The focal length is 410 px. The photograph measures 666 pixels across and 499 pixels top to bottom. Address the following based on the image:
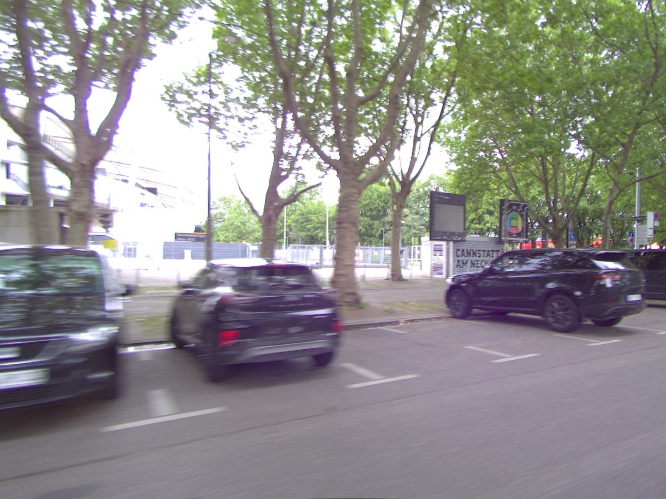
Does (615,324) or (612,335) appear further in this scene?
(615,324)

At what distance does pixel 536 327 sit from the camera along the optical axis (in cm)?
860

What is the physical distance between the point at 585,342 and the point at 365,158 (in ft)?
23.3

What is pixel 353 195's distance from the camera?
38.4 feet

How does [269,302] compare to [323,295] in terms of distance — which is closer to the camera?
[269,302]

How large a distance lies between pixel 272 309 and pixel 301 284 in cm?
51

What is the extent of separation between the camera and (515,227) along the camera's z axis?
27.4 meters

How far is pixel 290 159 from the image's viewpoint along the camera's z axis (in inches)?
746

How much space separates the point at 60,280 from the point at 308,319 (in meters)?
4.20

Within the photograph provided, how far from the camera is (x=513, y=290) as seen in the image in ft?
30.7

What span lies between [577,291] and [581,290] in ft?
0.32

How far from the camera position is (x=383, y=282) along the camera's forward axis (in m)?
18.9

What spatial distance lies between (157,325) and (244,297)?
502 centimetres

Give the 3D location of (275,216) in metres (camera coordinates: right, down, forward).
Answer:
(-2.53, -1.39, 18.41)

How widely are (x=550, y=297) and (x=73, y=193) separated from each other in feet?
49.8

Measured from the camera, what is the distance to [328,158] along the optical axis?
11653 mm

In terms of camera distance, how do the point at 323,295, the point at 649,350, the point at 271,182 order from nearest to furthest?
1. the point at 323,295
2. the point at 649,350
3. the point at 271,182

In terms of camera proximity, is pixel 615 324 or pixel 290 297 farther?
pixel 615 324

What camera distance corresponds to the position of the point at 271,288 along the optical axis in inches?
199

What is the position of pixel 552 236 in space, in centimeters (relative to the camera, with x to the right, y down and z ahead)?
(1529, -85, 2775)

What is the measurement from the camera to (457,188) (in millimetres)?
30627

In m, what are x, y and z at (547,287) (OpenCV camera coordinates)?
(4.72, 0.79, 8.73)

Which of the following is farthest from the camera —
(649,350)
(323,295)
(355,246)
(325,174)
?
(325,174)
